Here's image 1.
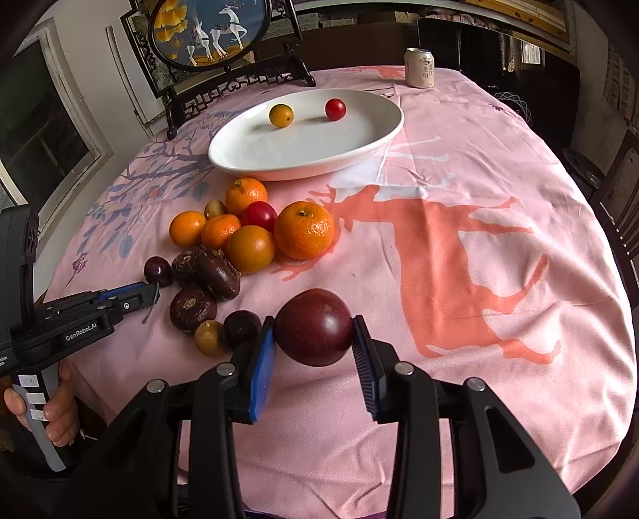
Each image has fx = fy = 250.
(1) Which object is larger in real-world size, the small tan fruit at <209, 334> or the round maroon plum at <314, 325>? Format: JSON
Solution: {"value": "round maroon plum"}
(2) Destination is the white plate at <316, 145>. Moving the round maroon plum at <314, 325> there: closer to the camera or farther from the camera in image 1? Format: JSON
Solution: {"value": "farther"}
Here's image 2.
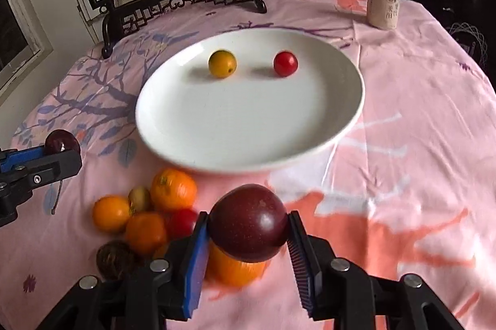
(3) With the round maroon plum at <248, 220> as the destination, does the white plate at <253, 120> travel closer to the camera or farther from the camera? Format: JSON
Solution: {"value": "closer"}
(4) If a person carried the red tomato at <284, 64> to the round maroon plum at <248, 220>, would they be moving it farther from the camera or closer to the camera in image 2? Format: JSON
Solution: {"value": "closer"}
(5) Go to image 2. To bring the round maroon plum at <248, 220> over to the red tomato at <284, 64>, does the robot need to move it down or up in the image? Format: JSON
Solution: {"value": "up"}
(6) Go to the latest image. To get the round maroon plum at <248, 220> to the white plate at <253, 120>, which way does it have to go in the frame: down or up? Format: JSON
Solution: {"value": "up"}
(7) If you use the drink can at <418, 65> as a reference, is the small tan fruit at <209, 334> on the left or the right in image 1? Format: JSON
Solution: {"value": "left"}
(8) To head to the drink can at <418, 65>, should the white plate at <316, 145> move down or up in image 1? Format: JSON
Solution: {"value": "up"}
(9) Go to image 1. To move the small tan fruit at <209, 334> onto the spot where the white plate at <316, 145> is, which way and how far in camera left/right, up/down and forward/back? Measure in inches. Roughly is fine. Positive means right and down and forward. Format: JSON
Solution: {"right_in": 3, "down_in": -8, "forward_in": 5}
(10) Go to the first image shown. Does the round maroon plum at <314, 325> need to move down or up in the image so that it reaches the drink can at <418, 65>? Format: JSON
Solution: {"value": "up"}
